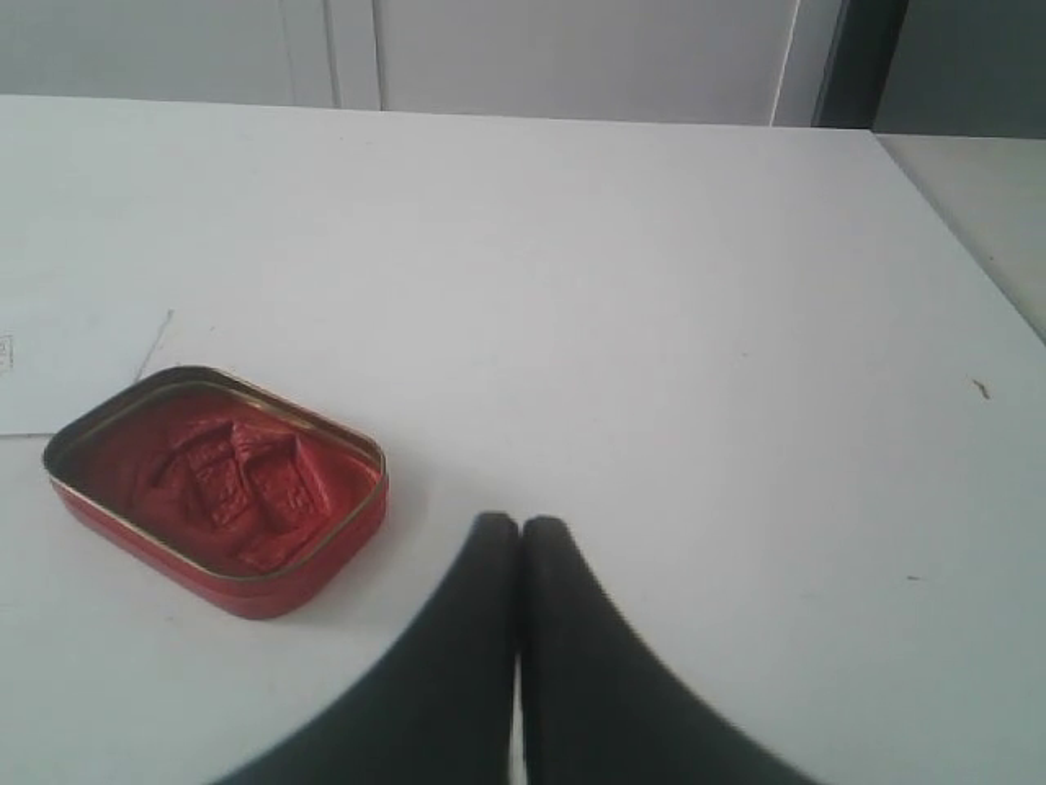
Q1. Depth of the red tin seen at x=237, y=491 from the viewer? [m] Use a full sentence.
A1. The red tin seen at x=237, y=491 sits 0.331 m from the camera.

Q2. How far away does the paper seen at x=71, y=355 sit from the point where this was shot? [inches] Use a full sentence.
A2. The distance between the lens and the paper seen at x=71, y=355 is 16.7 in.

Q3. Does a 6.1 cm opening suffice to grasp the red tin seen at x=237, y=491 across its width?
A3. No.

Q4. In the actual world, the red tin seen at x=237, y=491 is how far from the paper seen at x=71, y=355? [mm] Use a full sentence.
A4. Taking depth into account, the red tin seen at x=237, y=491 and the paper seen at x=71, y=355 are 160 mm apart.

